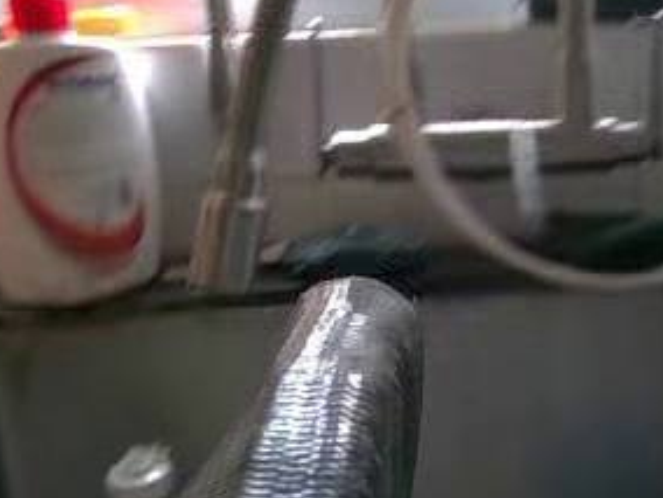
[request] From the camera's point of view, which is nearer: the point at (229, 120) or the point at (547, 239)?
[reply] the point at (229, 120)
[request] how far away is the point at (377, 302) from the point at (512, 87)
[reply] ~449 mm
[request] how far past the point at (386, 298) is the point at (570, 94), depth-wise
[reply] ~388 mm
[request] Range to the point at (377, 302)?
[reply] ~97 mm
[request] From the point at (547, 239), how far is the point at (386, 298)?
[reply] ~408 mm
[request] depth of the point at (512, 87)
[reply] ~524 mm
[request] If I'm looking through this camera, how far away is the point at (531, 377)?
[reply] ~497 mm
